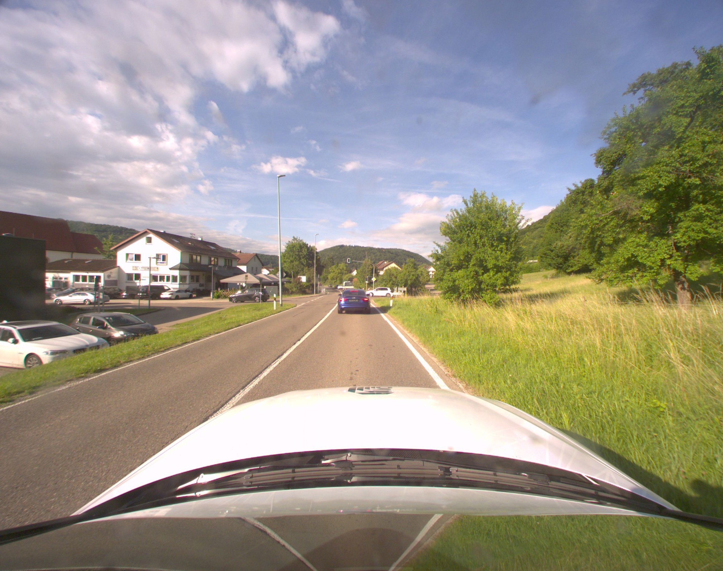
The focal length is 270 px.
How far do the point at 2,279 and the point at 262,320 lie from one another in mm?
17910

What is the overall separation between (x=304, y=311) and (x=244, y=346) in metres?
9.69

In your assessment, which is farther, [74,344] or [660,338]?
[74,344]

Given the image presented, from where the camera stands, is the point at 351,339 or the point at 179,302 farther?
the point at 179,302

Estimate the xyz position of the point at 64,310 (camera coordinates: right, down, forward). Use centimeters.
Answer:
(-2329, 200, 2087)

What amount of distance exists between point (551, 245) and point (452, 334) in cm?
4726

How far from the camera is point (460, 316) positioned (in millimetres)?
11536

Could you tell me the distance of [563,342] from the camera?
5.90 metres

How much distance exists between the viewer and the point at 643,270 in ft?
35.2

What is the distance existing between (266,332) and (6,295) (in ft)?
66.4

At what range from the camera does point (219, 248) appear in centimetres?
5554

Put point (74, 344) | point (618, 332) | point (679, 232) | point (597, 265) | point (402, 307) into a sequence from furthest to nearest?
point (402, 307), point (597, 265), point (679, 232), point (74, 344), point (618, 332)

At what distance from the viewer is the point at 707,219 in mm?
8432

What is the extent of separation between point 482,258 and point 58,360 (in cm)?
1629

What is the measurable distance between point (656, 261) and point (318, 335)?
12.4 meters

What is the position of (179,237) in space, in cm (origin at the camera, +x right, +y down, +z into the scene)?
(-3225, -782, 4665)

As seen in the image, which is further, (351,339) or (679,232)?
(679,232)

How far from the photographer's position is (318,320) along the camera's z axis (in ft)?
39.7

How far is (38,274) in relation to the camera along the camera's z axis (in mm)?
17848

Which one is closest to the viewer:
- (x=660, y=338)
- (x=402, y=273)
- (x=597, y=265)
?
(x=660, y=338)

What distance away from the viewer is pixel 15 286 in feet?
55.5

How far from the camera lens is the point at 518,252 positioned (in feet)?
47.2

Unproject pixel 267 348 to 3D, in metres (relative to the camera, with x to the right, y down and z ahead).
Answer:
(-2.47, 1.59, 6.75)
